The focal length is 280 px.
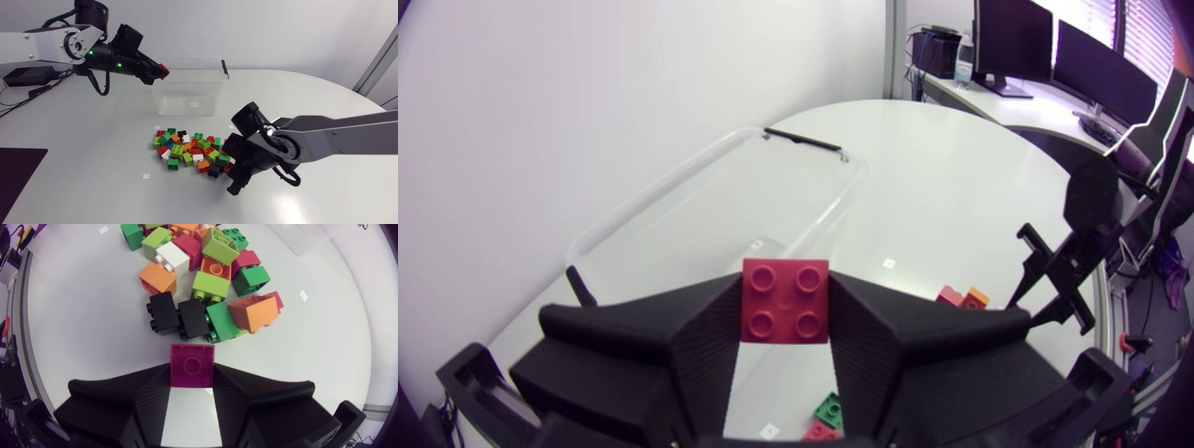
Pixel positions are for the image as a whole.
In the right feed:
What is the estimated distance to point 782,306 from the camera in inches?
3.72

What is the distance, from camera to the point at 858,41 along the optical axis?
40.86 inches

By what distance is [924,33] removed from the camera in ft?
3.61

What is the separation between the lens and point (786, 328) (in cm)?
9.2

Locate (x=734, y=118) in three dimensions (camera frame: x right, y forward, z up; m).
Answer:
(-0.126, 0.685, 0.217)

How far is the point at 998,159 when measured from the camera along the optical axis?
58.0cm

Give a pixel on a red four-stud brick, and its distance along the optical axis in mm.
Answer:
(786,302), 95 mm

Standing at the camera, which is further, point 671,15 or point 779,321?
point 671,15

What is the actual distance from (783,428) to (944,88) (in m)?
1.32

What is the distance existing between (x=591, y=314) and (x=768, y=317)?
2.43 inches

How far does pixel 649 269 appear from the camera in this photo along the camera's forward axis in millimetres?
300

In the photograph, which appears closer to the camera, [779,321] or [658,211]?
[779,321]

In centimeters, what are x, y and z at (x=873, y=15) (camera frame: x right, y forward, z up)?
(41.8, 105.9, 87.5)

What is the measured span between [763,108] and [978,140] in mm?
632

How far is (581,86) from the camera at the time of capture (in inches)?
14.31

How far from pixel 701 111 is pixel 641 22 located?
0.825 ft

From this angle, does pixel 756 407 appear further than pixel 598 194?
No

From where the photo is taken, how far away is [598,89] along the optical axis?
15.38 inches
